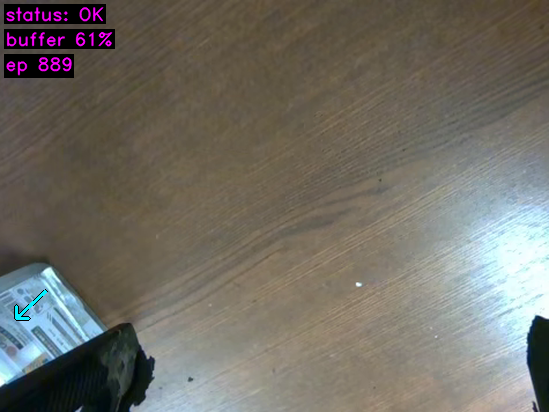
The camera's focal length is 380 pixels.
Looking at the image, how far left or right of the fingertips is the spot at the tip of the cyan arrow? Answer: 8 inches to the left
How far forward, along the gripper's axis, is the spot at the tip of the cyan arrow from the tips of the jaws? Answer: 5 inches
